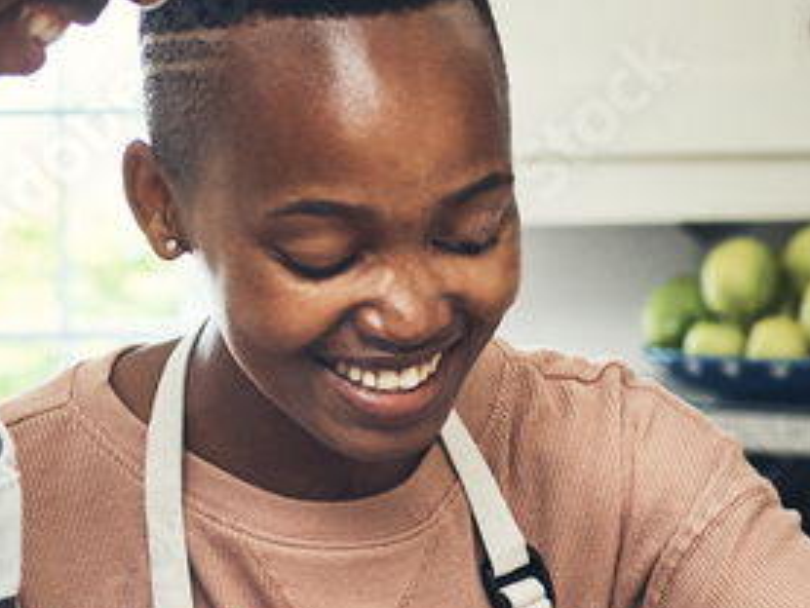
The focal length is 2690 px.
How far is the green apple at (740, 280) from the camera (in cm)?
282.6
